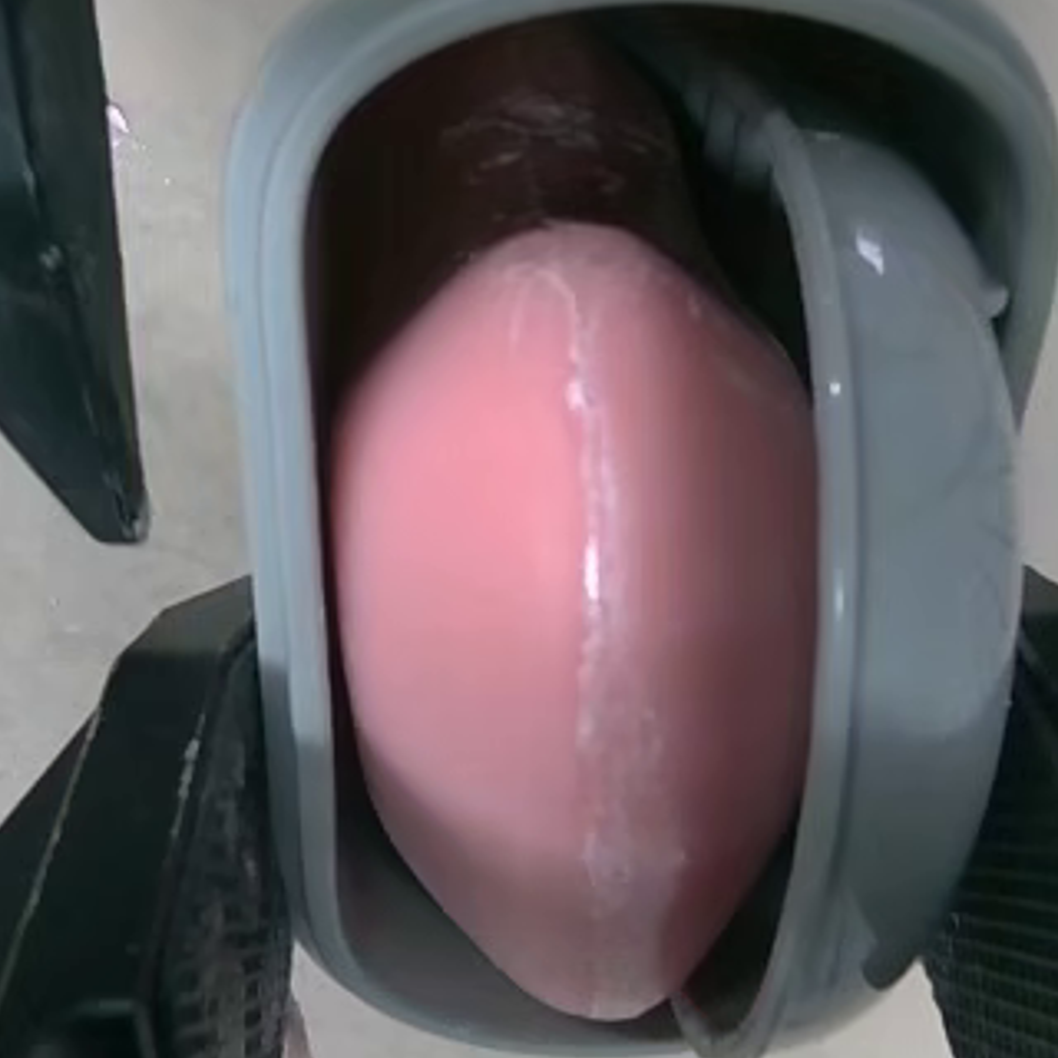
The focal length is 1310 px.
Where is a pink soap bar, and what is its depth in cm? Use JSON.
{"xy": [576, 447], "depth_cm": 6.1}
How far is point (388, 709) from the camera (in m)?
0.069
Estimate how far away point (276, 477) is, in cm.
7.0
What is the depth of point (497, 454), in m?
0.063
